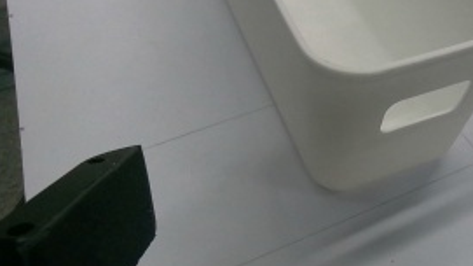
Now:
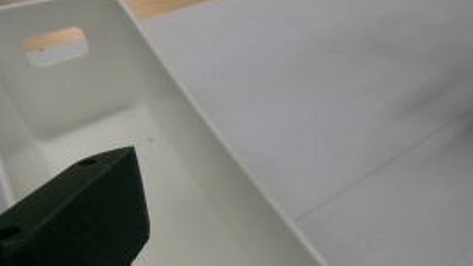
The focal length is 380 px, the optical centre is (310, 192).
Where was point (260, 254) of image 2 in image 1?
[418, 43]
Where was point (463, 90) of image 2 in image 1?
out of view
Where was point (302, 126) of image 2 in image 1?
out of view
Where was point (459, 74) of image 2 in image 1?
out of view
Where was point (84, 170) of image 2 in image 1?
on the gripper
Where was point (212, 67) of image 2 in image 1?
out of view
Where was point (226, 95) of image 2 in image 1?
out of view
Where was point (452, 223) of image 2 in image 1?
out of view
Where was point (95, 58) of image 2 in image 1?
out of view
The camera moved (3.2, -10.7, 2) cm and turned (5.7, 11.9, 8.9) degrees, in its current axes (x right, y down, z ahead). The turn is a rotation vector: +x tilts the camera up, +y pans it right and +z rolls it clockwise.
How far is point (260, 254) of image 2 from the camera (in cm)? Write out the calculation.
In image 1: (418, 43)
Lens distortion: small
Without the rotation = (418, 43) rotated by (-5.7, -11.9, -8.9) degrees = (315, 81)
Shift in y = 81 − 254 = -173 px
Pixels from centre = 81 − 192 = -111 px
Depth = (focal length × move down − pixels from centre × move ahead) / shift = (380 × (-10.7) − (-111) × 2) / (-173) = (-4066 − (-222)) / (-173) = -3844 / (-173) = 22.2 cm
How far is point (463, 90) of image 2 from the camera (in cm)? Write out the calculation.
In image 1: out of view, so can't triangulate
Depth ≈ 38.3 cm
